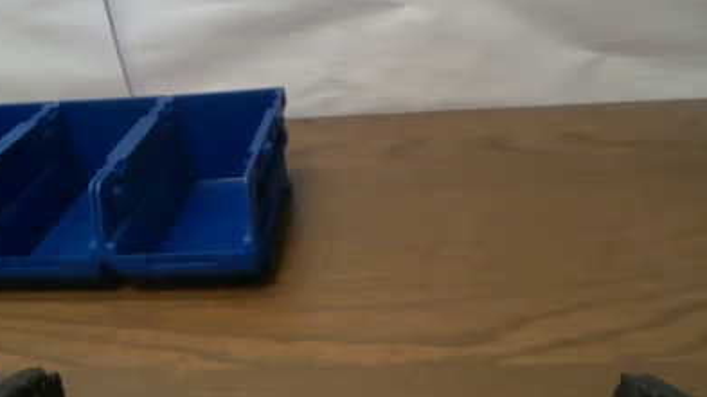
What's the distance from my viewpoint to the blue tray at [105, 189]? -> 362mm
how far sideways is the blue tray at [105, 189] from the tool tip -> 152mm left
